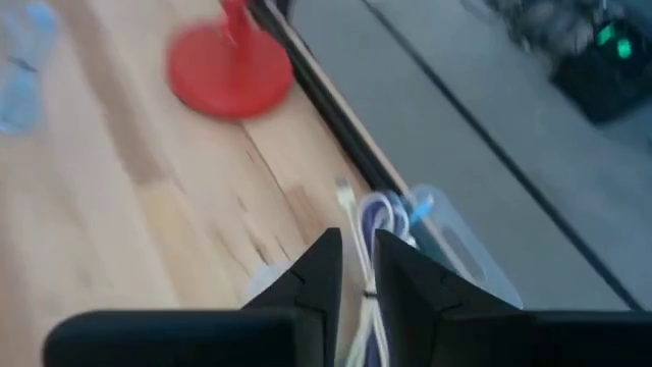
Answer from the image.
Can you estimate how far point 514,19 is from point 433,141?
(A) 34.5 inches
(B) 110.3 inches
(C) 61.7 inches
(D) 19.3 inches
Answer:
C
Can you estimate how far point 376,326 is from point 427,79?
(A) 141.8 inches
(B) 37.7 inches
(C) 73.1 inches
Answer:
C
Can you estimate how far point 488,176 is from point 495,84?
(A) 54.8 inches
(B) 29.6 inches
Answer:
B
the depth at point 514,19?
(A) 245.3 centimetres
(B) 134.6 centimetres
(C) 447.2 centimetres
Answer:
A
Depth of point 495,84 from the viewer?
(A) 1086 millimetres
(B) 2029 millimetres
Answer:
B
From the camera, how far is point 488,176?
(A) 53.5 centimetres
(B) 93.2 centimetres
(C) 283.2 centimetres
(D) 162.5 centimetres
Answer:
D
